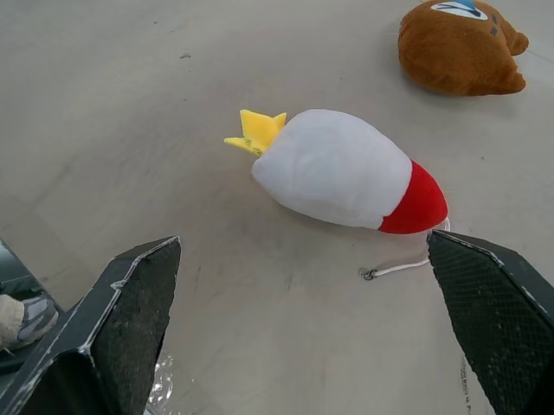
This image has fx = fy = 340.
d_depth(the white plush located at (342, 172), point (64, 330)): 11.8 centimetres
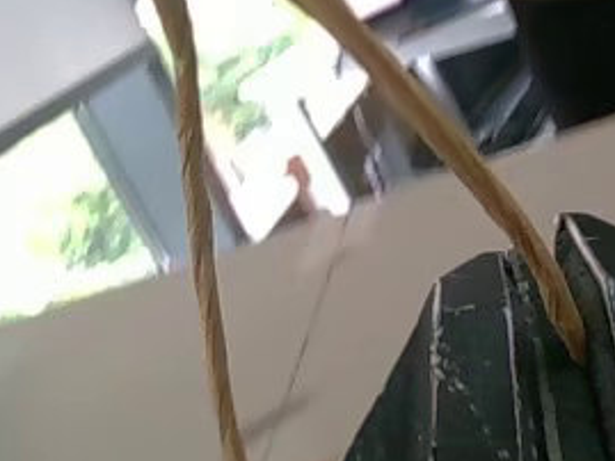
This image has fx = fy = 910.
d_depth(point (305, 421), point (513, 288)): 38.5 centimetres
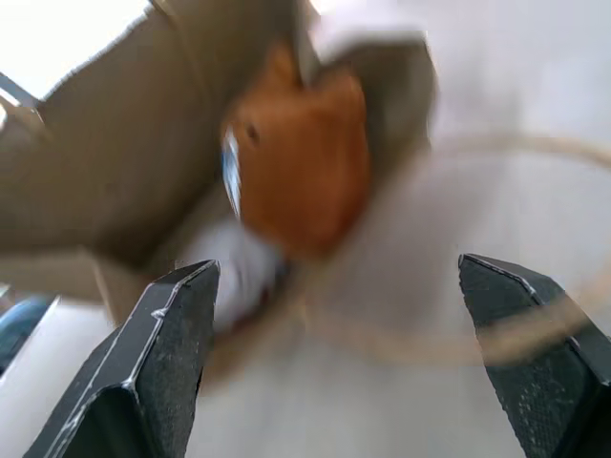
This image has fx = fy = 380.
d_depth(point (521, 109), point (168, 334)): 12.5 centimetres
